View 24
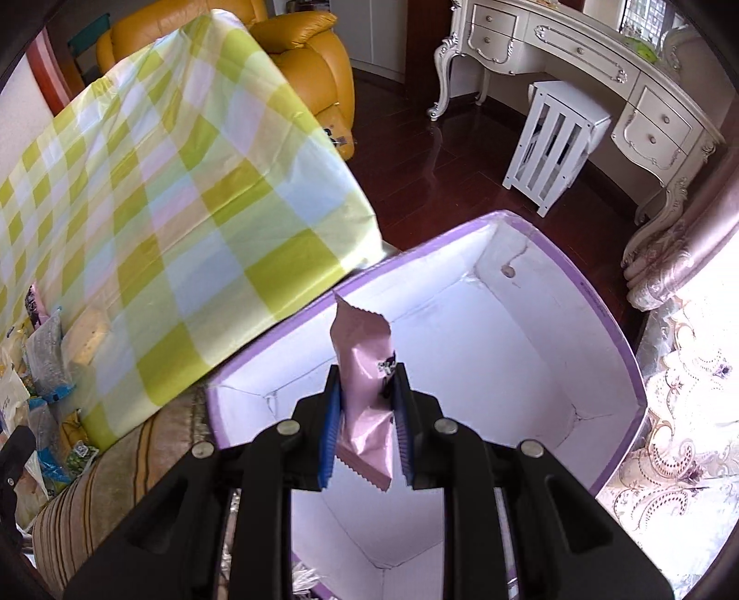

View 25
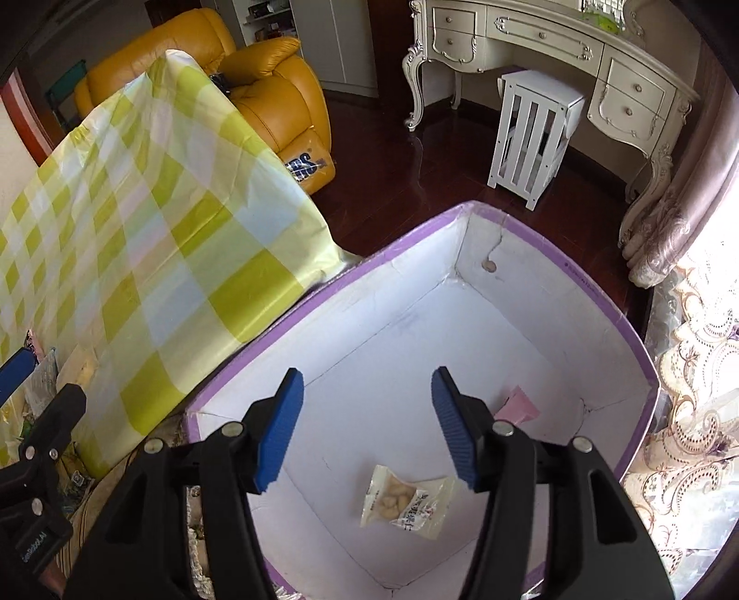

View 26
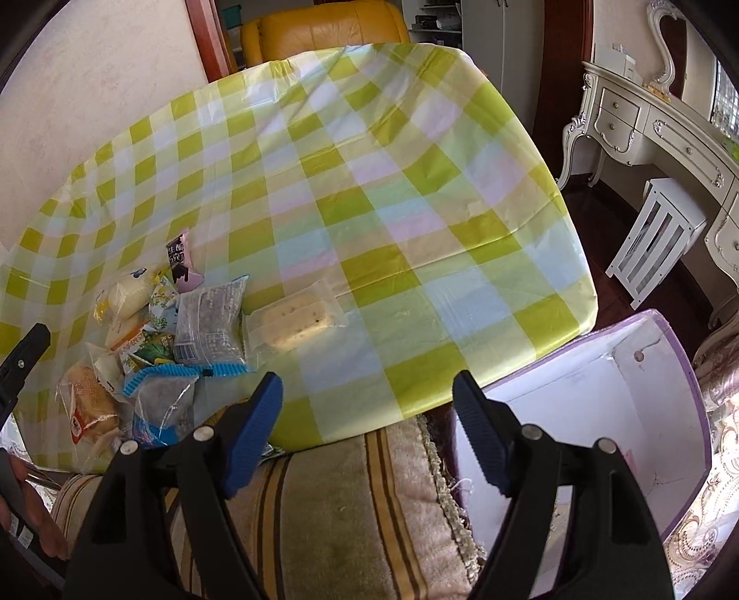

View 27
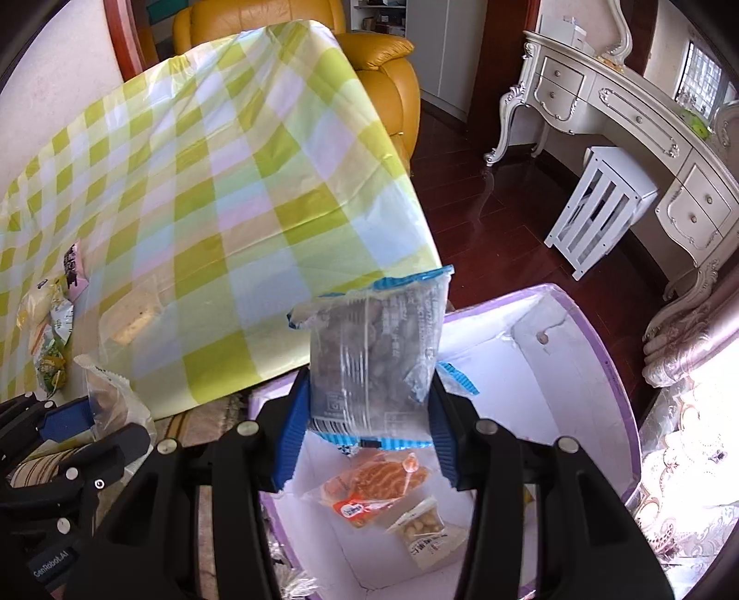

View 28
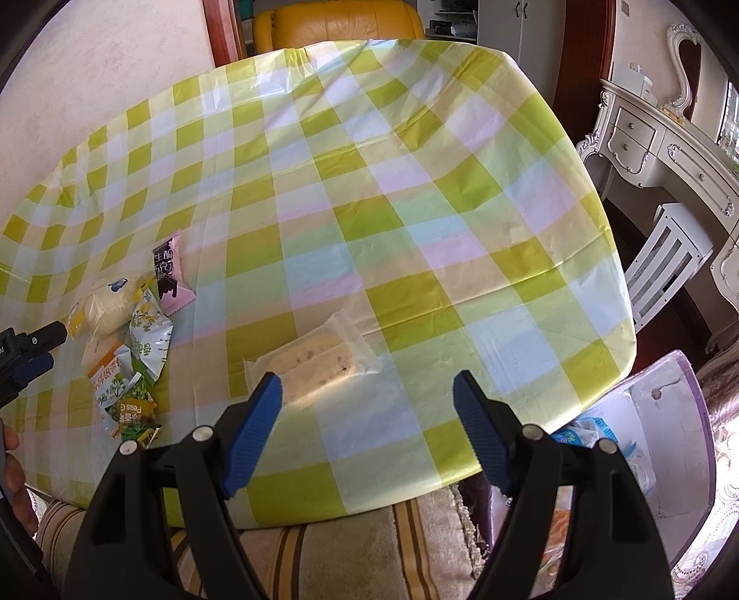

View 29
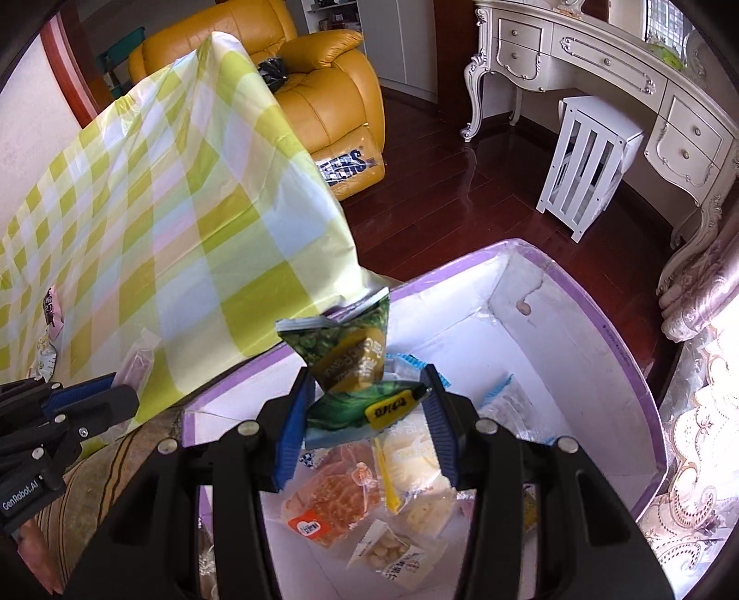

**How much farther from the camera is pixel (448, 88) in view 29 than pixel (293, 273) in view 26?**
35.3 inches.

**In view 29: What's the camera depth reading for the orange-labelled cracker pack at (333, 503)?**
7.3 inches.

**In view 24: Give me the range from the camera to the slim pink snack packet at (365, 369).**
4.1 inches.

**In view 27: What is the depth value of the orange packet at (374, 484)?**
8.6 inches.

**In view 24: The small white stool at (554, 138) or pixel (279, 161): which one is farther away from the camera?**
The small white stool at (554, 138).

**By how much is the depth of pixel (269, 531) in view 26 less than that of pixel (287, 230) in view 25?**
3.4 inches.

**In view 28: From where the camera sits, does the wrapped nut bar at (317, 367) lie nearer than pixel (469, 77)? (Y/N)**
Y.

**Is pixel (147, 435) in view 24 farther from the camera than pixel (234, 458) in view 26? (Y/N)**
Y.

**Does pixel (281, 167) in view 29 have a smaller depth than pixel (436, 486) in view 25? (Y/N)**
Y.

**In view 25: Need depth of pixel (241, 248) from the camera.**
7.8 inches.

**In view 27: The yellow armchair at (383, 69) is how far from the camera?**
30.1 inches.

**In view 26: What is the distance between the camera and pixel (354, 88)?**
15.5 inches.

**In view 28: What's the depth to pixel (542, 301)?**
7.8 inches.

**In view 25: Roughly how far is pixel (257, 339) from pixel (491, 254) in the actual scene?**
8.8 inches.

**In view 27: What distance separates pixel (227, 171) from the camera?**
11.3 inches.

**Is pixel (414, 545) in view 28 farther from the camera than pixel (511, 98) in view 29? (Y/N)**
N.

